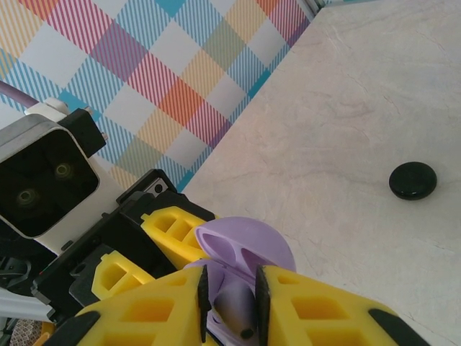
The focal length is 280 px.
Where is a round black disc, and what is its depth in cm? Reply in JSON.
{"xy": [413, 180], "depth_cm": 33.3}
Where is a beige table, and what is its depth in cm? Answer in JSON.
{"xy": [346, 108], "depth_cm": 48.5}
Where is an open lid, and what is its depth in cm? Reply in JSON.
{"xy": [248, 249], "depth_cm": 9.7}
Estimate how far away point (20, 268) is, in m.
0.232
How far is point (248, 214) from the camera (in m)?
0.522
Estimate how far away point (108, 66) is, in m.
0.599
